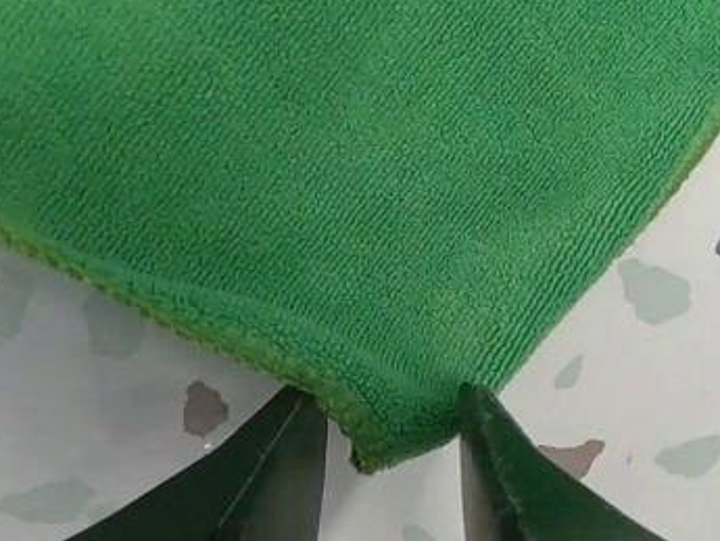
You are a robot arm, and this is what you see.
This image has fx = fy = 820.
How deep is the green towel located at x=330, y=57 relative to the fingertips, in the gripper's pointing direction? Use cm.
3.3

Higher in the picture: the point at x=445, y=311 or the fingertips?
the point at x=445, y=311

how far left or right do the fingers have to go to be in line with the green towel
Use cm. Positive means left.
0.9

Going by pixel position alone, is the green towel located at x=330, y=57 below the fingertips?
no

